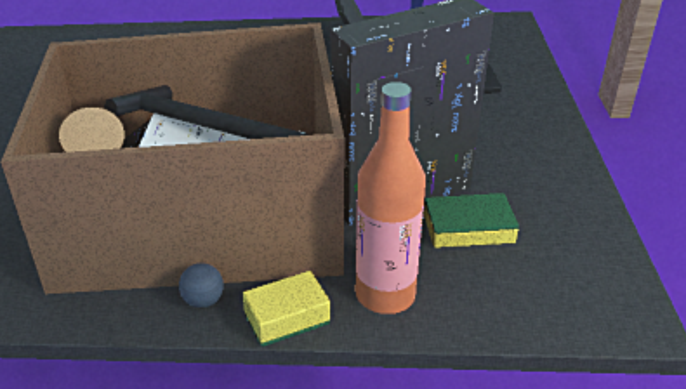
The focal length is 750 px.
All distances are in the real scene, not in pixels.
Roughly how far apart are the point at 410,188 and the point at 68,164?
0.393 m

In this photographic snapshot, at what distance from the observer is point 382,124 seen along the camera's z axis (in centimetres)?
81.4

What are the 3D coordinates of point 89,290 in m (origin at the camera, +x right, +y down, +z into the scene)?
(-0.339, 0.129, 0.974)

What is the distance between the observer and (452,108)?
3.416 feet

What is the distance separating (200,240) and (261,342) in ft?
0.491

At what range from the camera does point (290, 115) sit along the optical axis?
1181mm

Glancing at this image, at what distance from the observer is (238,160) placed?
0.870m

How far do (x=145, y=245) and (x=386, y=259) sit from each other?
30.4 cm

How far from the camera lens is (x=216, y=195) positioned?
89.9 centimetres

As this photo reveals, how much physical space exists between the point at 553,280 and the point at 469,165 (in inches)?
8.23

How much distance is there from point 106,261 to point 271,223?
0.728ft

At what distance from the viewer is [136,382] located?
183.9 cm

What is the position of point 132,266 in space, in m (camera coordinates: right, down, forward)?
(-0.274, 0.094, 0.956)

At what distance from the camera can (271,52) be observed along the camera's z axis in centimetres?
110.8

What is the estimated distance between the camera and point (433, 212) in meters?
1.061

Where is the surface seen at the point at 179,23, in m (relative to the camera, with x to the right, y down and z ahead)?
(-0.355, -0.373, 1.599)

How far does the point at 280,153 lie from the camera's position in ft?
2.859
